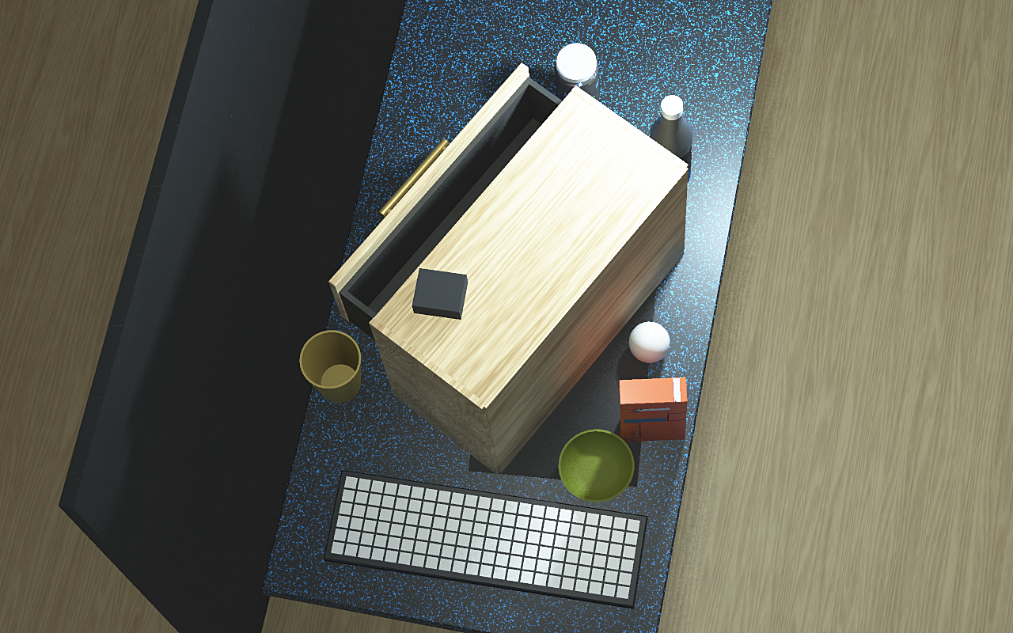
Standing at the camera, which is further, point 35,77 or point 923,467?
point 35,77

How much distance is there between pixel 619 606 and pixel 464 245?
54.7cm

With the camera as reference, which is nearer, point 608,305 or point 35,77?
point 608,305

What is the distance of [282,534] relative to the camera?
3.079 meters

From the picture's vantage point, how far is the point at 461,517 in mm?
3058

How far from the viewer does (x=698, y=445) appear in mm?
4050

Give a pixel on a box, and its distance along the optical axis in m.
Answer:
[653,409], 2.957 m

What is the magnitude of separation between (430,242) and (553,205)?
0.227 meters

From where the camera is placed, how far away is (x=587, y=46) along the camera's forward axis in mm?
3172

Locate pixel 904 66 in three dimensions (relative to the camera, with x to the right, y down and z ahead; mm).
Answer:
(776, -486, 4288)

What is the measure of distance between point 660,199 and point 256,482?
3.716 feet

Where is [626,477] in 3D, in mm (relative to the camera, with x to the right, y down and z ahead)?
(167, 224, 3059)

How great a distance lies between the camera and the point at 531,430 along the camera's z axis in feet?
10.115

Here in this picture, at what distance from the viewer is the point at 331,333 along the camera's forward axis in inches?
120.85

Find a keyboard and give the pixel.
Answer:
[487, 539]

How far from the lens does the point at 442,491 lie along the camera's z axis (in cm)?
306.9

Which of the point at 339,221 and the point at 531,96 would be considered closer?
the point at 531,96

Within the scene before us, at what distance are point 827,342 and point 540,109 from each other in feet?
4.055

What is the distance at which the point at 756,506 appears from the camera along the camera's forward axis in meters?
4.004
